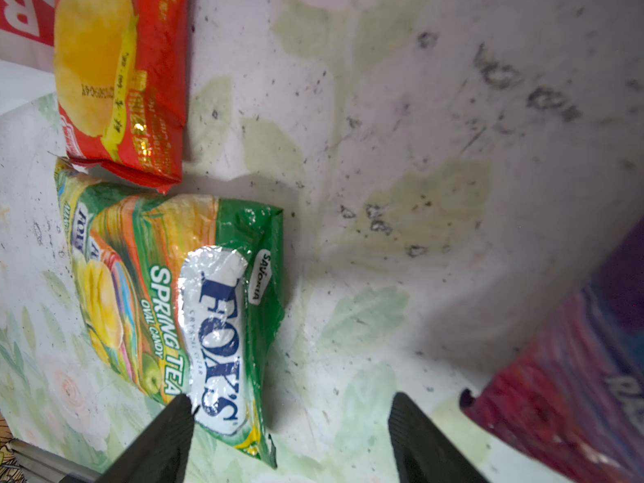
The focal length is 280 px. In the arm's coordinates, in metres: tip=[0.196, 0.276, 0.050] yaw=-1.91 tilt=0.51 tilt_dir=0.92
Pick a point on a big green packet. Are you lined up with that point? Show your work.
Big green packet: at (176, 263)
Spot straight below the gripper: (327, 343)
Offset right in the picture ~ -0.060 m
Offset up in the picture ~ 0.036 m
Picture right, in the arm's axes = (cos(yaw), sin(yaw)) = (cos(-1.91), sin(-1.91)) = (-0.333, -0.943)
Picture up, in the arm's axes = (-sin(yaw), cos(yaw)) = (0.943, -0.333)
Move = offset right * picture right + offset up * picture up = -0.060 * (-0.333, -0.943) + 0.036 * (0.943, -0.333) = (0.054, 0.045) m
Goal = tip + move = (0.196, 0.276) + (0.054, 0.045) = (0.250, 0.321) m
Length of the move = sqrt(0.054**2 + 0.045**2) = 0.070 m
Lined up (within 0.02 m)? 0.070 >= 0.02, so no
